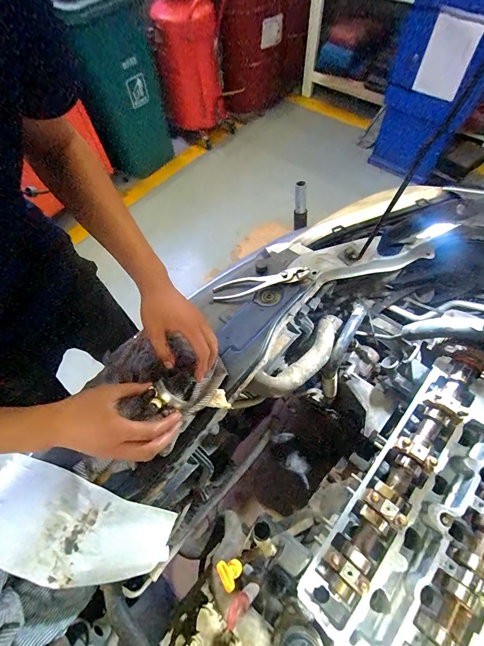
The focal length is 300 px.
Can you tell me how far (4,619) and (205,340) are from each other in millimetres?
400

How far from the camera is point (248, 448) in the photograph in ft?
2.652

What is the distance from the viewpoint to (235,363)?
0.511 m

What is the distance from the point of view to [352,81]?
6.477ft

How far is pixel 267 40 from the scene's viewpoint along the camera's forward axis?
6.499 ft

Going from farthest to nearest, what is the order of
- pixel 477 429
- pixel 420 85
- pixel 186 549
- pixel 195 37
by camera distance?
pixel 195 37, pixel 420 85, pixel 186 549, pixel 477 429

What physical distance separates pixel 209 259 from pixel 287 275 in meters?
1.374

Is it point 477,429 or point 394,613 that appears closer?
point 394,613

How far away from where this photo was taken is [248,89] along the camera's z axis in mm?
2081

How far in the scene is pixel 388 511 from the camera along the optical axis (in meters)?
0.401

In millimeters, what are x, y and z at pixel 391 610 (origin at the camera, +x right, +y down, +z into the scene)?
(196, 377, 396)

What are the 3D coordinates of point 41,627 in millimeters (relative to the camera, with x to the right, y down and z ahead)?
(-255, 387, 383)

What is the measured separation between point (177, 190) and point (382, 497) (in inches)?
87.71

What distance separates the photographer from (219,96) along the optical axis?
2.033 meters

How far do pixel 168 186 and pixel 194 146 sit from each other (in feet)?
1.080

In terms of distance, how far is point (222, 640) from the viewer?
53.4 centimetres

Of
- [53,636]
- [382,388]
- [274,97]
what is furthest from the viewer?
[274,97]

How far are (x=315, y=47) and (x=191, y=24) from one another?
3.154ft

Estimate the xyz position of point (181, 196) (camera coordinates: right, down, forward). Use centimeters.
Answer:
(-42.9, -90.0, 214.0)

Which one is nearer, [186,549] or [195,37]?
[186,549]

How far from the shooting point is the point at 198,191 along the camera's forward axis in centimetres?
211.5

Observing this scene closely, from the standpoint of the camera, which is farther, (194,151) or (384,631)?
(194,151)

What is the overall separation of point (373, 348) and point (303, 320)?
8.00 inches
